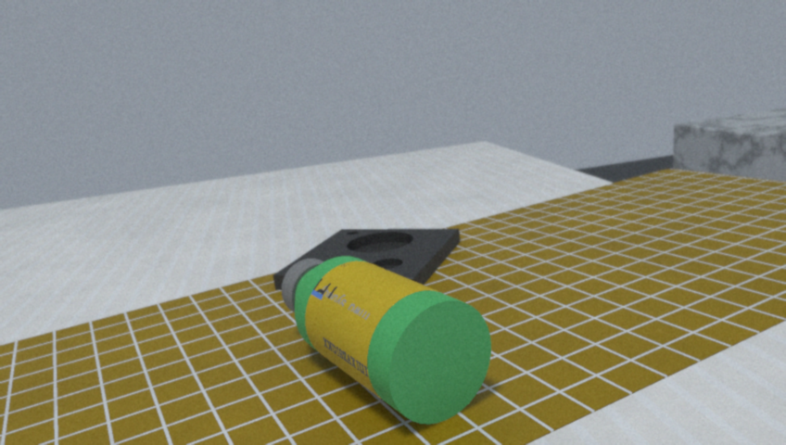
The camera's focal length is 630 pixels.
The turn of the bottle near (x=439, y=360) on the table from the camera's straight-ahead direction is 31°.
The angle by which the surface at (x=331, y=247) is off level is 0°.
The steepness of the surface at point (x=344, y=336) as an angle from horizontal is 73°.
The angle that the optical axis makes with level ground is 15°.
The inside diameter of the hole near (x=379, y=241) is 4.7 cm.
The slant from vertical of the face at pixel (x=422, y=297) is 89°.
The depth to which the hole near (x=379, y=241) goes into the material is 0.8 cm.
